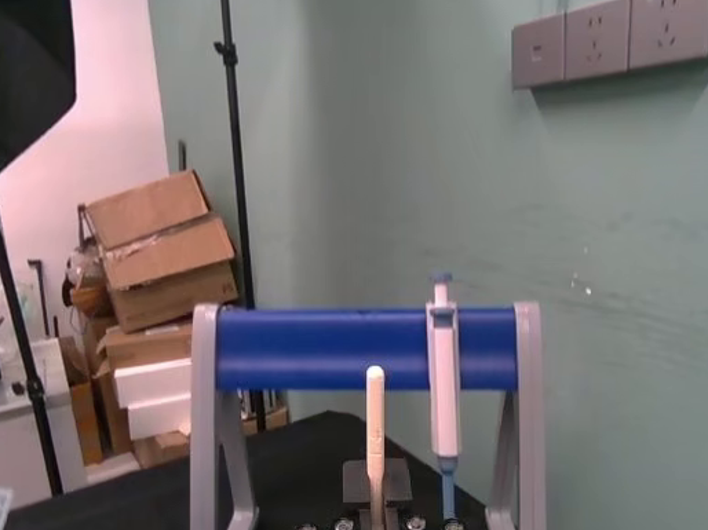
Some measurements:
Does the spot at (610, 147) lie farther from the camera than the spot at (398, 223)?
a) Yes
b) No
b

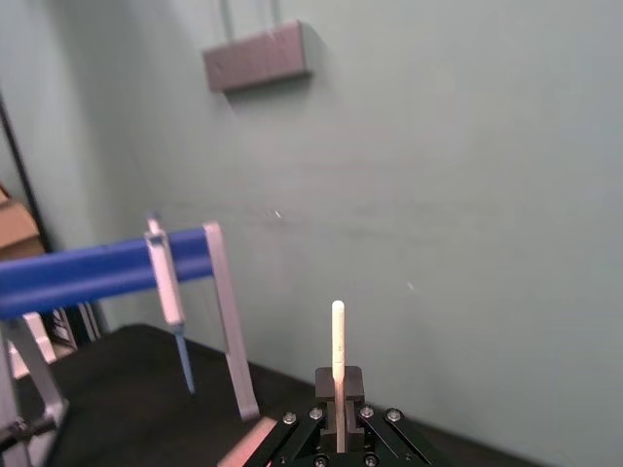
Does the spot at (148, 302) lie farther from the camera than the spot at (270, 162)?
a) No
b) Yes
b

